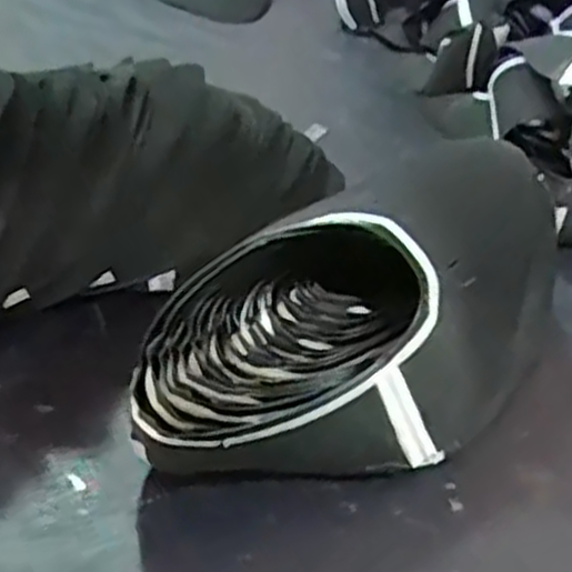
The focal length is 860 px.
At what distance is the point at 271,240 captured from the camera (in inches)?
19.14

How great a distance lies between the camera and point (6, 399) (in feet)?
1.520

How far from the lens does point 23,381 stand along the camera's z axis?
0.476 metres

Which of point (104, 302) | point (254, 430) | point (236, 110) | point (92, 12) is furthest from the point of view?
point (92, 12)

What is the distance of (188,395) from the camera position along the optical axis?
408 millimetres

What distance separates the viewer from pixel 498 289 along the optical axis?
47.7cm

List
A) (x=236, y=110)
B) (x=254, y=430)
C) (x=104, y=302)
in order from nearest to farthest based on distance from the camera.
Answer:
1. (x=254, y=430)
2. (x=104, y=302)
3. (x=236, y=110)

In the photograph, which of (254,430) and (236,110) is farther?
(236,110)

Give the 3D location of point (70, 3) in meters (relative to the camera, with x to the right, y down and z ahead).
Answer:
(-0.243, -0.318, 0.953)

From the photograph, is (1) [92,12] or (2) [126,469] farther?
(1) [92,12]

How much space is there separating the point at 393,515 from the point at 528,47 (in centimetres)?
47.2

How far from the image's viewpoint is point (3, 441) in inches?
17.49

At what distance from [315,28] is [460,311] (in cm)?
65.5

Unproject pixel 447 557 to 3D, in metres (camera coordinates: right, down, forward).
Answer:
(0.078, 0.132, 0.429)

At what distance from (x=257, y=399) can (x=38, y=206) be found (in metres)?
0.161

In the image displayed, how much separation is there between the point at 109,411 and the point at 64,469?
1.70 inches

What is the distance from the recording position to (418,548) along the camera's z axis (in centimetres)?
43.0

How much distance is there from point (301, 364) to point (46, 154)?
0.176m

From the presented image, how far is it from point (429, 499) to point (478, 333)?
92mm

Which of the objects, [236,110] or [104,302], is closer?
[104,302]

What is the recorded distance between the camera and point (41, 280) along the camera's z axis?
48.5 cm

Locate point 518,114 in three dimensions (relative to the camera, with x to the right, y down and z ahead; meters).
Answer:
(0.198, -0.146, 0.741)

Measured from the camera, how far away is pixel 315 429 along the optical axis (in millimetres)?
420
